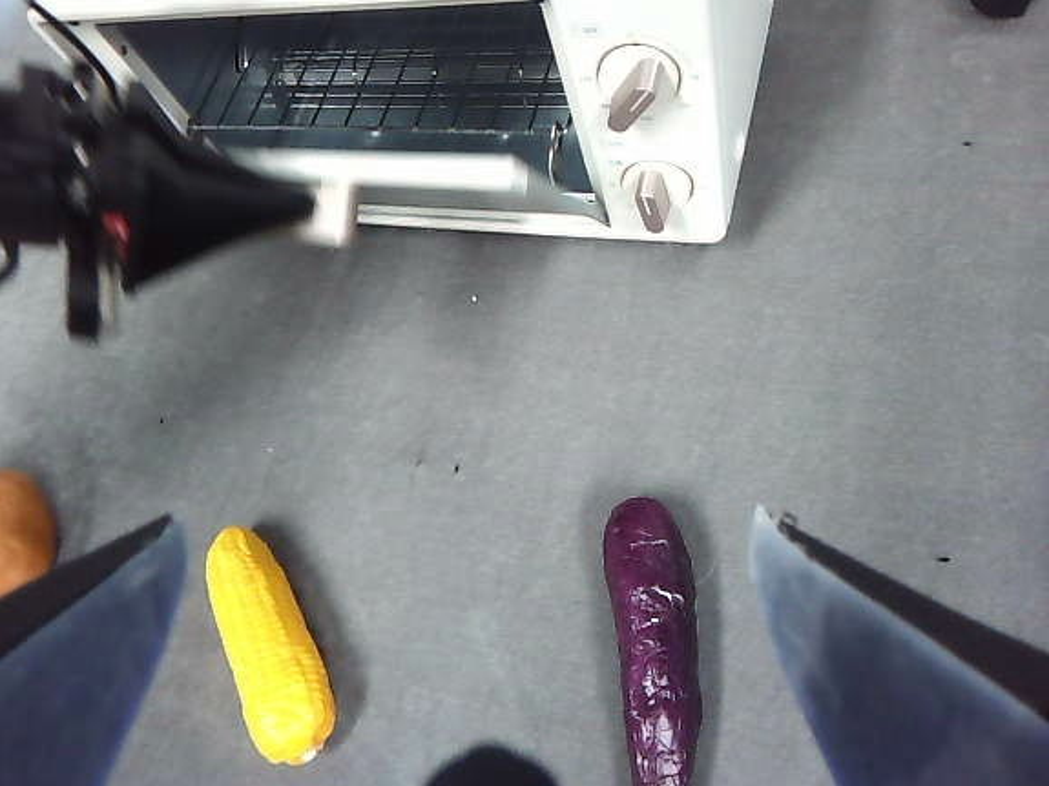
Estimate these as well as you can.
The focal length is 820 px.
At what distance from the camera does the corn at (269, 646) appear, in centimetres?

Around 41.4 cm.

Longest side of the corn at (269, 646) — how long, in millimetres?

Around 129 mm.

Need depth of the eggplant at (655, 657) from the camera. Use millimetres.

Around 366 mm.

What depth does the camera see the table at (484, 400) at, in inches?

Around 19.2 in.

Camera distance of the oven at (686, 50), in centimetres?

Around 34.0 cm.

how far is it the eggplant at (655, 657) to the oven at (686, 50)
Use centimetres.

Around 26.1 cm.

